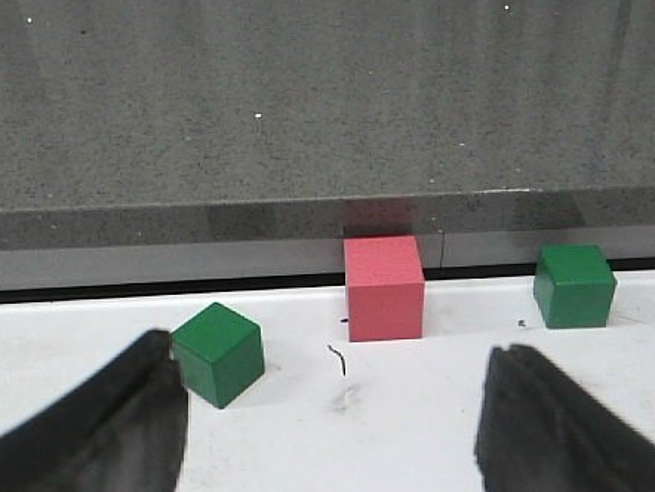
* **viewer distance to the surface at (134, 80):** 77.7 centimeters.
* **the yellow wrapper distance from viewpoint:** No yellow wrapper visible.
